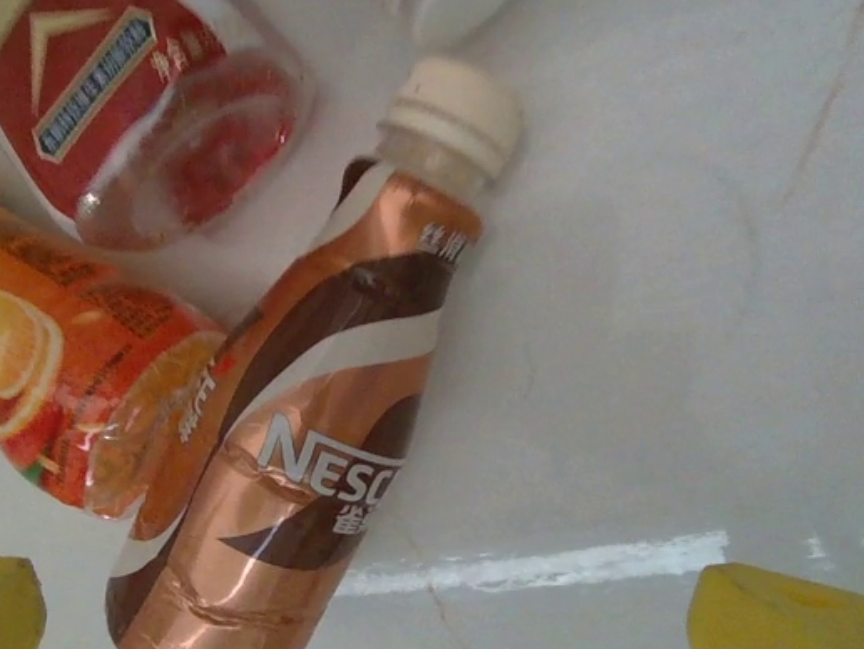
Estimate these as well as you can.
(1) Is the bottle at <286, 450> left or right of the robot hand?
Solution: left
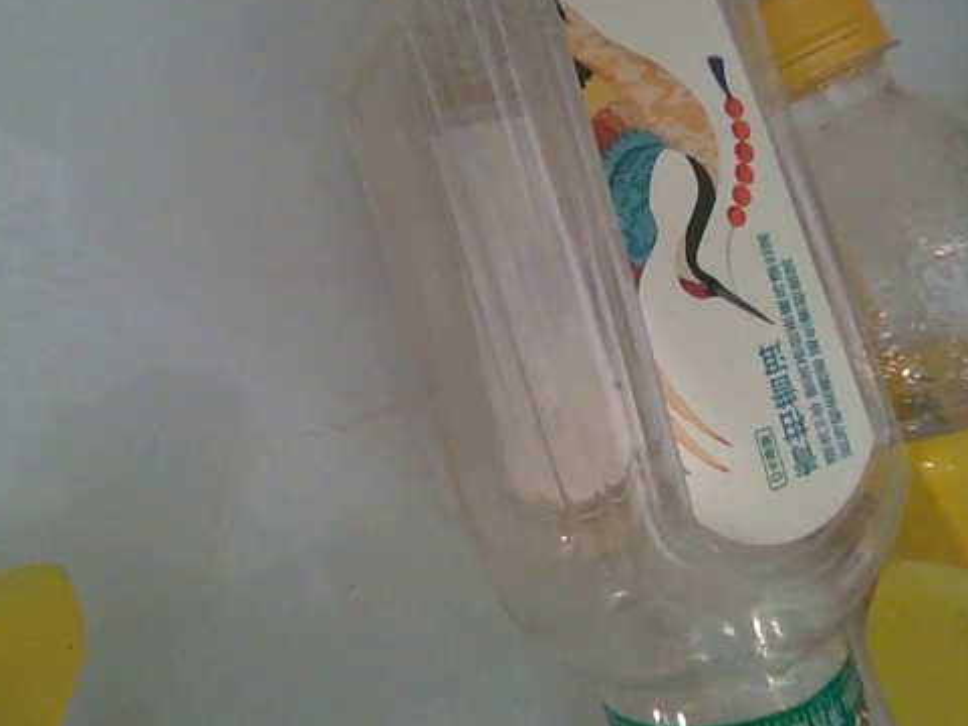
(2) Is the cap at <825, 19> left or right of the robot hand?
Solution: right
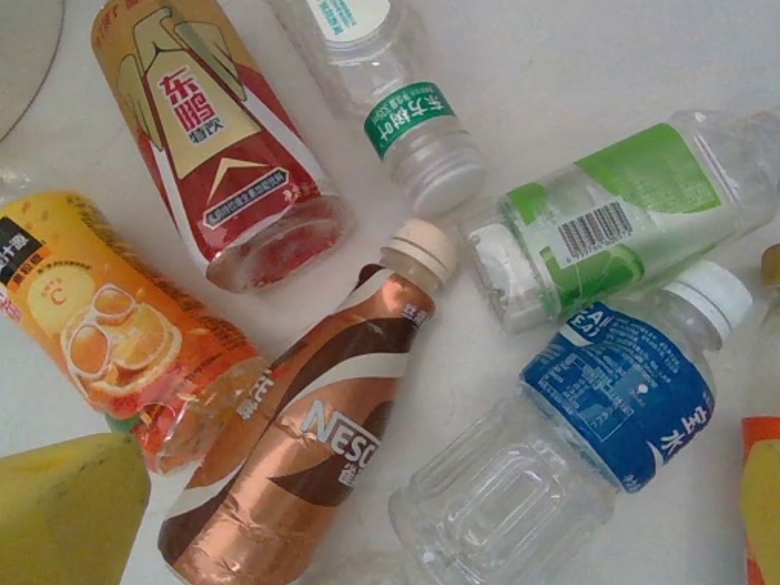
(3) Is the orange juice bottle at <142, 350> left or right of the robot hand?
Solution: left
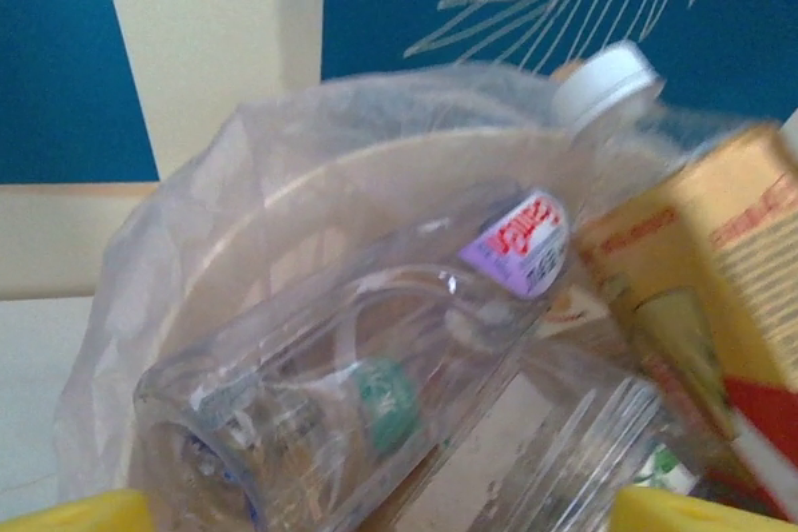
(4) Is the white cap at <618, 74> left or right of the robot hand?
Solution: right
